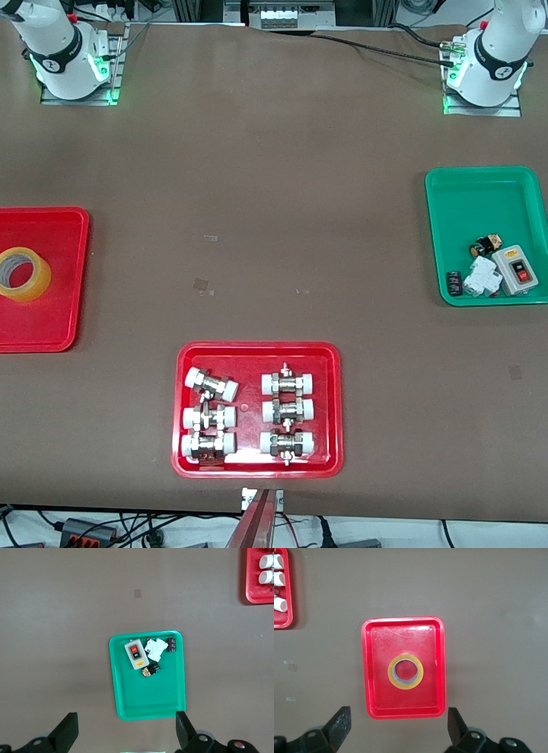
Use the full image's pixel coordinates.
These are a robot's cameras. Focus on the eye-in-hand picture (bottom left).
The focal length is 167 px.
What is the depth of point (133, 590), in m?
0.590
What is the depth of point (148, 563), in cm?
57.6
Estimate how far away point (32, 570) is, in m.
0.582
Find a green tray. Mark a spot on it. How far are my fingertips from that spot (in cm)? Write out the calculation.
Where the fingertips would meet: at (127, 714), depth ≈ 16.4 cm
Green tray: at (147, 712), depth ≈ 64.6 cm
Ahead = object depth − fingertip depth = 64.6 − 16.4 = 48.2 cm
Right of the fingertips ≈ 4.8 cm
Down from the fingertips ≈ 17.4 cm
Total distance = √(ahead² + right² + down²) = √(48.2² + 4.8² + 17.4²) = 51.5 cm
